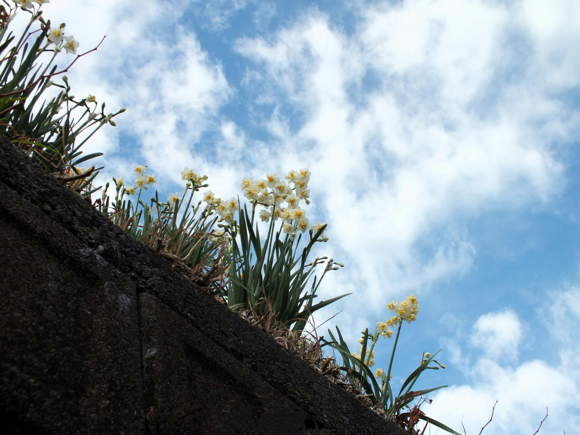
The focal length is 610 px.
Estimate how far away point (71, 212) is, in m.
1.118
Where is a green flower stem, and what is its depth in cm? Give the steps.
Position in the image: (393, 353)
Edge pixels: (387, 381), (401, 320)
Size in pixels = sqrt((401 - 387)**2 + (381 - 320)**2) = 63 px
Real size ~ 20.0 cm
Depth = focal length * real size / size in pixels = 610 * 20.0 / 63 = 193.7 cm
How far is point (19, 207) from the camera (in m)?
1.049
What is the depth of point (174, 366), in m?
1.132
